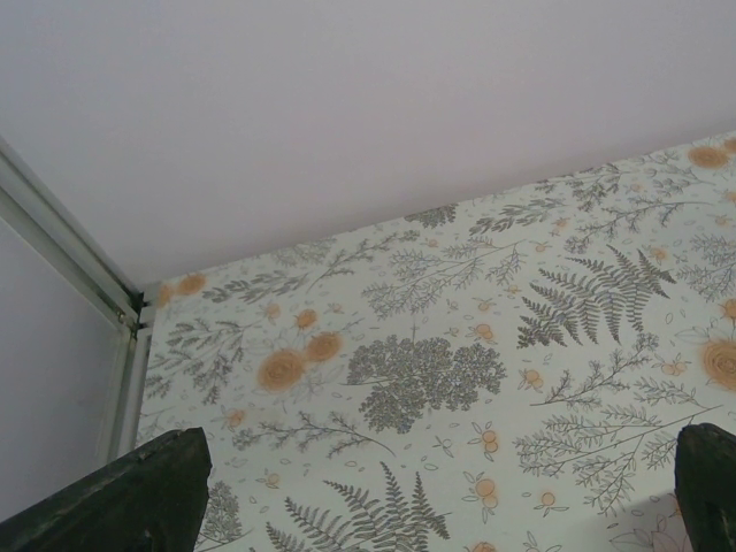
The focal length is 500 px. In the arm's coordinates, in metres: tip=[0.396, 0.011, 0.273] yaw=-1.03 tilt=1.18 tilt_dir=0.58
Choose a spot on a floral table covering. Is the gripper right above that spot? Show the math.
Floral table covering: pixel (443, 370)
Spot straight below the gripper: below the picture
Gap right in the picture: about -0.025 m
Gap up in the picture: about 0.180 m
Picture right, in the arm's axes = (cos(yaw), sin(yaw)) = (cos(-1.03), sin(-1.03)) = (0.515, -0.857)
Picture up, in the arm's axes = (-sin(yaw), cos(yaw)) = (0.857, 0.515)
Move = gap right * picture right + gap up * picture up = -0.025 * (0.515, -0.857) + 0.180 * (0.857, 0.515) = (0.141, 0.114) m
Goal = tip + move = (0.396, 0.011) + (0.141, 0.114) = (0.537, 0.125) m
Distance to move = sqrt(0.141^2 + 0.114^2) = 0.181 m
Lined up (within 0.02 m)? 0.181 >= 0.02, so no
